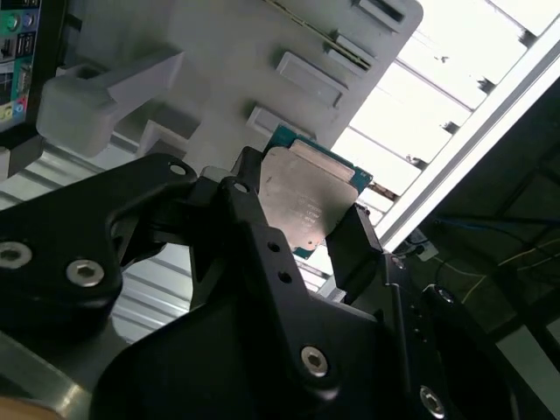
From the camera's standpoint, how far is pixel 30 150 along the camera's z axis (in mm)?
291

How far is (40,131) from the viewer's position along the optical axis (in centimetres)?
15.8

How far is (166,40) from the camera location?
0.263 meters

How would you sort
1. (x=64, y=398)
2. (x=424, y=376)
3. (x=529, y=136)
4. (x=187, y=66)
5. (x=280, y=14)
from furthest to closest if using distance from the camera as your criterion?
(x=529, y=136), (x=187, y=66), (x=280, y=14), (x=424, y=376), (x=64, y=398)

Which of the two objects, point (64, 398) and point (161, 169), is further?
point (161, 169)

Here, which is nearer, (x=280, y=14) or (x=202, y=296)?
(x=202, y=296)

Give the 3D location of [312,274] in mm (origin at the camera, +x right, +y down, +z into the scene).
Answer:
(38, 75, 392)

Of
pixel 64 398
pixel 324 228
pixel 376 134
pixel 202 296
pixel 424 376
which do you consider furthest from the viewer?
pixel 376 134

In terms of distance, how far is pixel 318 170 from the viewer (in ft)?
0.465

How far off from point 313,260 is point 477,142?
0.194 meters

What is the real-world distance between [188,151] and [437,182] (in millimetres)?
230

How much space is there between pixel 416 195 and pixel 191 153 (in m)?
0.214

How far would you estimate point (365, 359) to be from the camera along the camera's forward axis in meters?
0.079

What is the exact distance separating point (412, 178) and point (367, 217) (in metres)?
0.195

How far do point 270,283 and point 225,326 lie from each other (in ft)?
0.042

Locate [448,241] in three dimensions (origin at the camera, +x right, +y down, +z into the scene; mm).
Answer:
(644, 131, 1308)

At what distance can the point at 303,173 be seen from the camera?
0.143 m

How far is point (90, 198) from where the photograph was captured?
0.080 meters

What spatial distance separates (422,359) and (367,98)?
24.4 centimetres

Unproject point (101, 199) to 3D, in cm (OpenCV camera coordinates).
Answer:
(-4.2, -0.2, 8.1)

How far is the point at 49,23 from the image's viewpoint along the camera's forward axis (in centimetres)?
25.1

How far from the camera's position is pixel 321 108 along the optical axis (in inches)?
11.15

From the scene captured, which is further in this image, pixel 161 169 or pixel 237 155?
pixel 237 155
